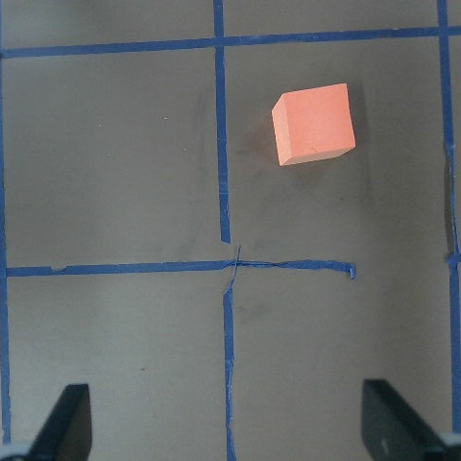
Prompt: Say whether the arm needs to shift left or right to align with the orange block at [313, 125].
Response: right

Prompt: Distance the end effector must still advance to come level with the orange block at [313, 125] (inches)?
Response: 10.3

